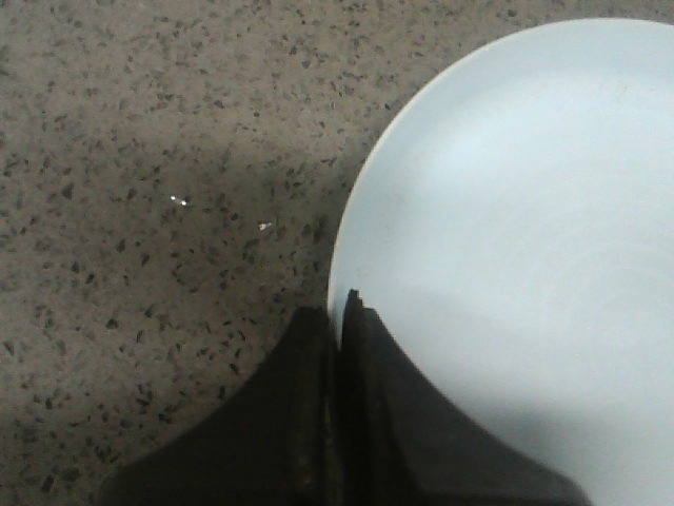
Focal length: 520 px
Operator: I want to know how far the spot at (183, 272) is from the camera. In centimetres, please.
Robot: 14.0 centimetres
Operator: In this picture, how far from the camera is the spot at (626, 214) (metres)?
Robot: 0.161 metres
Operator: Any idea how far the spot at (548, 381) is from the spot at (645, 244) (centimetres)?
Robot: 5.3 centimetres
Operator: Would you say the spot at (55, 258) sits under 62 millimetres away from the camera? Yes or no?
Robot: no
